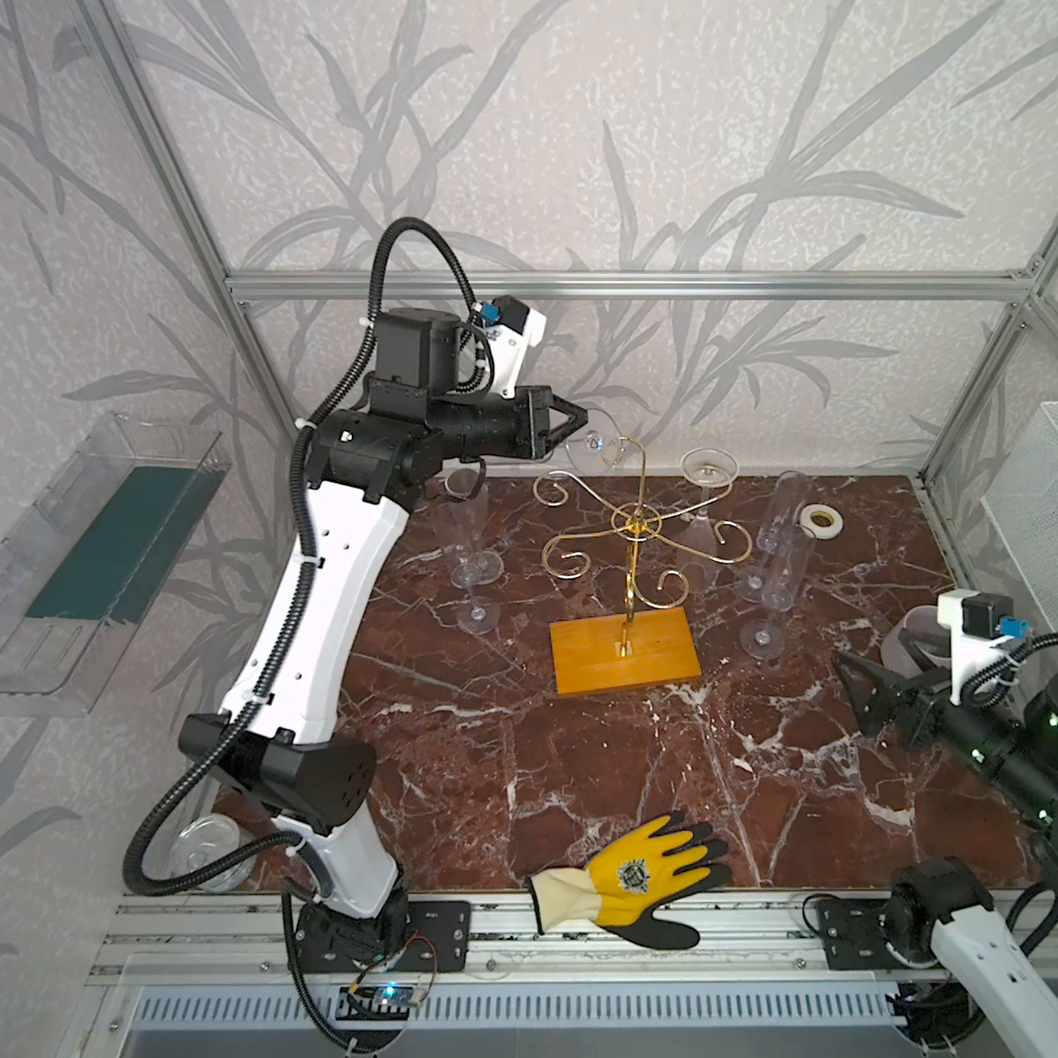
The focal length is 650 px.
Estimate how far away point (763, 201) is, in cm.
90.4
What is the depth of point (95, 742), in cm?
74.7
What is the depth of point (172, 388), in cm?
88.5
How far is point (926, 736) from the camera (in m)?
0.566
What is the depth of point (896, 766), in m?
0.886
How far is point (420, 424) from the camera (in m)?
0.521
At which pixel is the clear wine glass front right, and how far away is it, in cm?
(762, 637), 100.1 cm
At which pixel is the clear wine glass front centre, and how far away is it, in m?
(779, 540), 1.001 m
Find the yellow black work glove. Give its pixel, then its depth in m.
(671, 858), 0.795 m
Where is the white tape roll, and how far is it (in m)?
(830, 532), 1.152 m
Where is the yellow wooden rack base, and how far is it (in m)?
(605, 651), 0.982 m
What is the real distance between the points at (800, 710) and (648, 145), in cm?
79.8
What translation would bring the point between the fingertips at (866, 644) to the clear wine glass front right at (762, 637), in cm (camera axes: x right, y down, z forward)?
-1.1, 5.3, 35.5
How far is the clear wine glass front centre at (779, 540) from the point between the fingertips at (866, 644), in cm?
36.9
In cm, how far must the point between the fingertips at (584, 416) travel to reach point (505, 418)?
11.2
